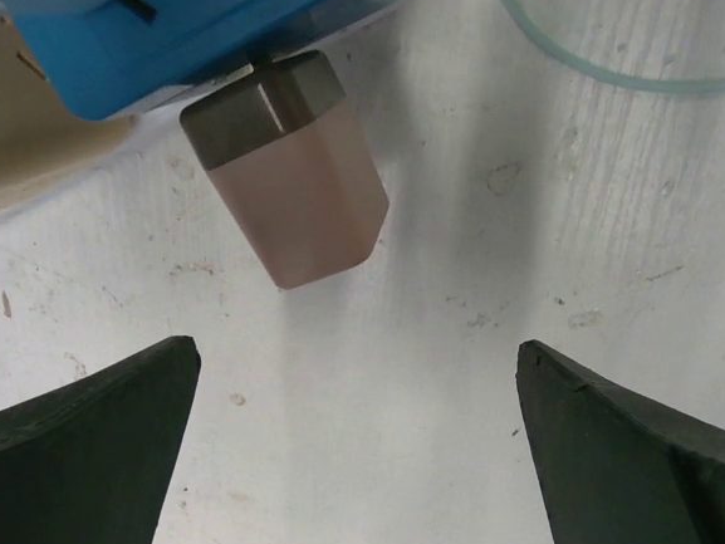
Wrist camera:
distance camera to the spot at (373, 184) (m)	0.137
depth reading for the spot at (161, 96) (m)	0.105
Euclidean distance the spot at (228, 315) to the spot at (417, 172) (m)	0.096
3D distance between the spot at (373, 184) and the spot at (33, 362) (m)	0.201
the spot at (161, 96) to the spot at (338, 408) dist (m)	0.155
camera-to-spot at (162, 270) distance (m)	0.217
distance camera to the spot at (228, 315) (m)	0.219
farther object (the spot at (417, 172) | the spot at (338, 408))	spot at (338, 408)
